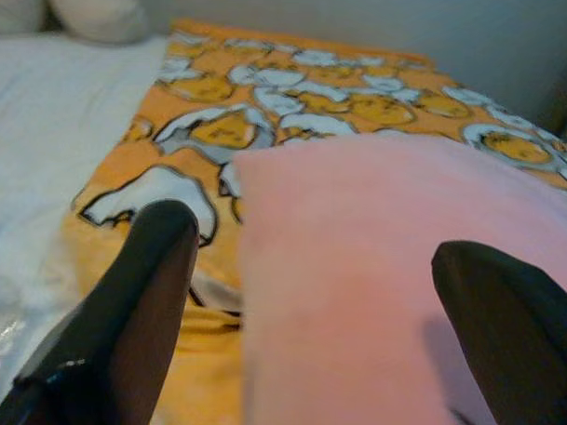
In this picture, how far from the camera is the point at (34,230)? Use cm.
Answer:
37.9
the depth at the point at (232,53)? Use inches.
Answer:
38.6
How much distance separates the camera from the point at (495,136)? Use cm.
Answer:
74.4
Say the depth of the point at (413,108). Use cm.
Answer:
82.0
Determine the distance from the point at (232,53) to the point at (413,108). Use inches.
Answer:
18.7
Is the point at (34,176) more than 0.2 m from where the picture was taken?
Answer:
yes
